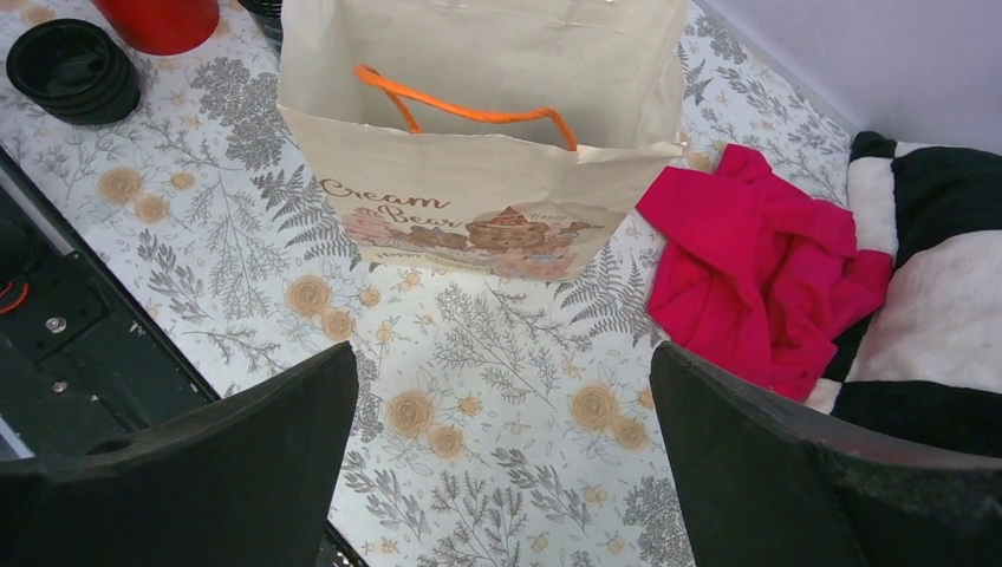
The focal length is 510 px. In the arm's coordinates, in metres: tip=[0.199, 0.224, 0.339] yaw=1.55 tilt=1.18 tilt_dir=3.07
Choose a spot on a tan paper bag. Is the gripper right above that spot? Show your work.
Tan paper bag: at (499, 194)
Going straight down, the gripper lands at: (468, 418)
Offset right in the picture ≈ 0.010 m
Offset up in the picture ≈ 0.116 m
Picture right, in the arm's axes = (cos(yaw), sin(yaw)) = (cos(1.55), sin(1.55)) = (0.021, 1.000)
Picture up, in the arm's axes = (-sin(yaw), cos(yaw)) = (-1.000, 0.021)
Move = offset right * picture right + offset up * picture up = 0.010 * (0.021, 1.000) + 0.116 * (-1.000, 0.021) = (-0.116, 0.012) m
Target = tip + move = (0.199, 0.224) + (-0.116, 0.012) = (0.083, 0.236) m
Distance to move = sqrt((-0.116)^2 + 0.012^2) = 0.117 m
Lined up (within 0.02 m)? 0.117 >= 0.02, so no
